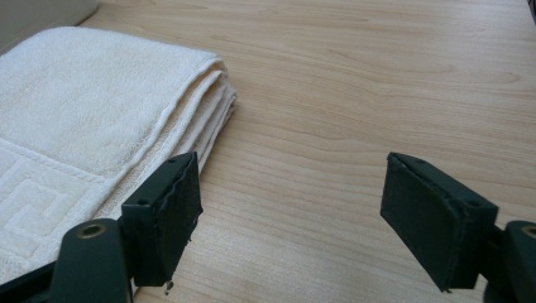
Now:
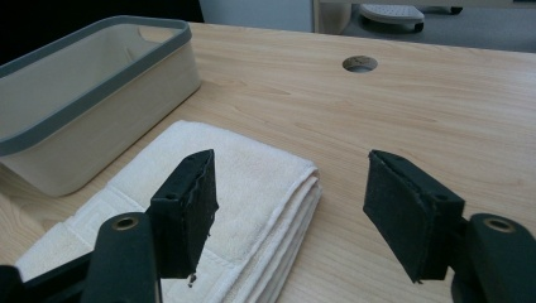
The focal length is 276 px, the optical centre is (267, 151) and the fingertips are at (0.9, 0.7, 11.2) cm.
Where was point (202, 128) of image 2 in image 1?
[76, 30]
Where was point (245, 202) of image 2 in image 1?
[128, 106]
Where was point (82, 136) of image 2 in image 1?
out of view
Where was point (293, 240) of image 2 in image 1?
[195, 147]
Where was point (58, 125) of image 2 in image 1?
out of view
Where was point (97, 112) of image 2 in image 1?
out of view
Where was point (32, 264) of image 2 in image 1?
out of view
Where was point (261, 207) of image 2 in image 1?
[148, 108]
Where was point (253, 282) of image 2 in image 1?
[133, 194]
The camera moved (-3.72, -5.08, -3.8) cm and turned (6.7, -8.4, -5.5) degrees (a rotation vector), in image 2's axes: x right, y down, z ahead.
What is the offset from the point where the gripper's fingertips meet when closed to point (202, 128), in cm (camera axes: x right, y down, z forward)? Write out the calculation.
Match in image 1: (76, 30)
Lens distortion: small
Without the rotation = (76, 30) rotated by (-6.7, 8.4, 5.5) degrees = (146, 61)
Disparity in y = 61 - 128 = -67 px
Pixels from centre = 61 - 151 = -90 px
Depth = (focal length * move down - pixels from centre * move ahead) / disparity = (276 * (-5.08) - (-90) * (-3.8)) / (-67) = (-1402.08 - 342) / (-67) = -1744.08 / (-67) = 26.0 cm
Right of the camera = (x - centre x) * depth / focal length = (202 - 267) * 26.0 / 276 = -6.1 cm
Down from the camera = (y - centre y) * depth / focal length = (128 - 151) * 26.0 / 276 = -2.2 cm
Offset = (right, down, depth) - fingertips = (-6.1, -2.2, 26.0) - (0.9, 0.7, 11.2) = (-7.0, -2.9, 14.8) cm
Would the fingertips close on that exact spot? no
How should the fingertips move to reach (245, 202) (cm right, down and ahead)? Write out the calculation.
Match in image 1: (128, 106)
Lens distortion: small
Without the rotation = (128, 106) rotated by (-6.7, 8.4, 5.5) degrees = (180, 130)
Disparity in y = 130 - 202 = -72 px
Pixels from centre = 130 - 151 = -21 px
Depth = (focal length * move down - pixels from centre * move ahead) / disparity = (276 * (-5.08) - (-21) * (-3.8)) / (-72) = (-1402.08 - 79.8) / (-72) = -1481.88 / (-72) = 20.6 cm
Right of the camera = (x - centre x) * depth / focal length = (245 - 267) * 20.6 / 276 = -1.6 cm
Down from the camera = (y - centre y) * depth / focal length = (202 - 151) * 20.6 / 276 = 3.8 cm
Offset = (right, down, depth) - fingertips = (-1.6, 3.8, 20.6) - (0.9, 0.7, 11.2) = (-2.5, 3.1, 9.4) cm
Would the fingertips close on that exact spot? no
